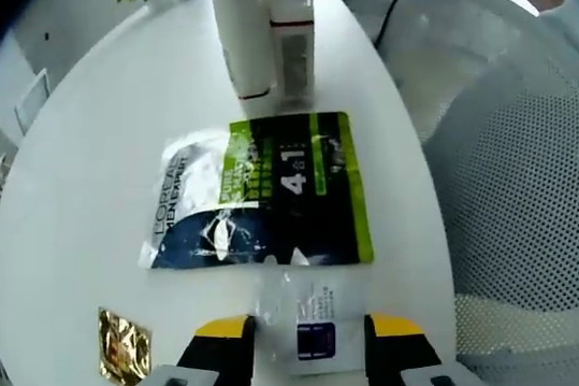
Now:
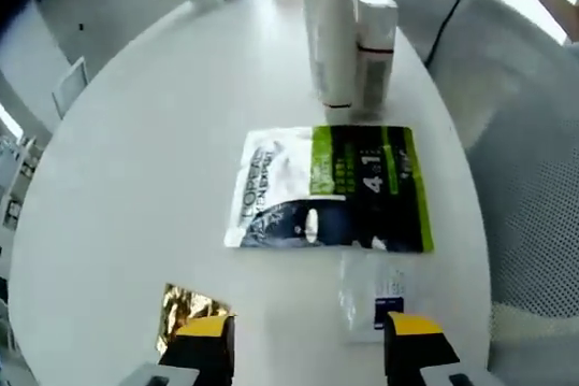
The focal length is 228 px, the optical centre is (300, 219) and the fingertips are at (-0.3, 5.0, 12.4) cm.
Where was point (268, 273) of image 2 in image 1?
[184, 296]
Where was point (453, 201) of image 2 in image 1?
[401, 195]
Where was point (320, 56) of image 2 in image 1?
[224, 41]
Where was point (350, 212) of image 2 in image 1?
[265, 220]
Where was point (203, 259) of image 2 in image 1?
[124, 283]
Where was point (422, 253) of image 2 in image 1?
[358, 264]
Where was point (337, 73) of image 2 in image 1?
[244, 57]
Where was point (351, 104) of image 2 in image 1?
[268, 92]
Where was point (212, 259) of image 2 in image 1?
[131, 282]
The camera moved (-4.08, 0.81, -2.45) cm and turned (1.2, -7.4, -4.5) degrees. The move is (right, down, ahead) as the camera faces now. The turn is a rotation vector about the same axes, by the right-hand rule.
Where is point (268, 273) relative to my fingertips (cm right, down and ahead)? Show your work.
Same point in image 1: (184, 296)
Lens distortion: too large to triangulate
Depth by eye ≈ 16.0 cm
Right of the camera = (x - centre x) × depth / focal length = (268 - 300) × 16.0 / 228 = -2.2 cm
Down from the camera = (y - centre y) × depth / focal length = (273 - 219) × 16.0 / 228 = 3.8 cm
Offset = (right, down, depth) - fingertips = (-2.2, 3.8, 16.0) - (-0.3, 5.0, 12.4) = (-1.9, -1.2, 3.6) cm
Is that point where the fingertips would close? no
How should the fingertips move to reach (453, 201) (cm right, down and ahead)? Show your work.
Same point in image 1: (401, 195)
Lens distortion: too large to triangulate
Depth by eye ≈ 16.3 cm
Right of the camera ≈ 13.1 cm
Down from the camera ≈ -1.5 cm
Offset = (right, down, depth) - fingertips = (13.1, -1.5, 16.3) - (-0.3, 5.0, 12.4) = (13.4, -6.5, 3.9) cm
Is that point where the fingertips would close? no
